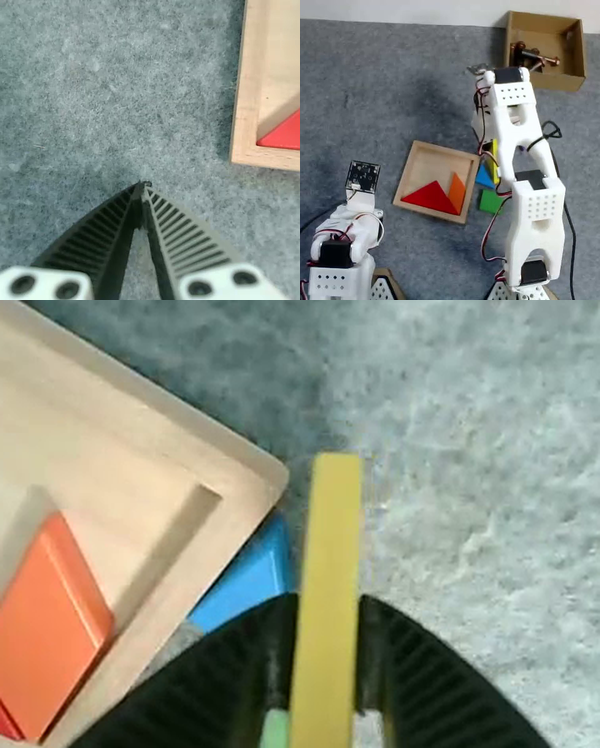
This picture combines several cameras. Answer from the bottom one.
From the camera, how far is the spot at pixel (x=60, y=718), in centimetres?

19.7 cm.

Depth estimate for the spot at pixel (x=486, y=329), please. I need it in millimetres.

132 mm.

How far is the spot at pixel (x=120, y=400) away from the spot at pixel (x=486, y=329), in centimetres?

7.2 cm.

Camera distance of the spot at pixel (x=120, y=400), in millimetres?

141 mm.

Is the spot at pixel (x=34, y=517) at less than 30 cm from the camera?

Yes.

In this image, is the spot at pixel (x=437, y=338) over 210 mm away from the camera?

No.

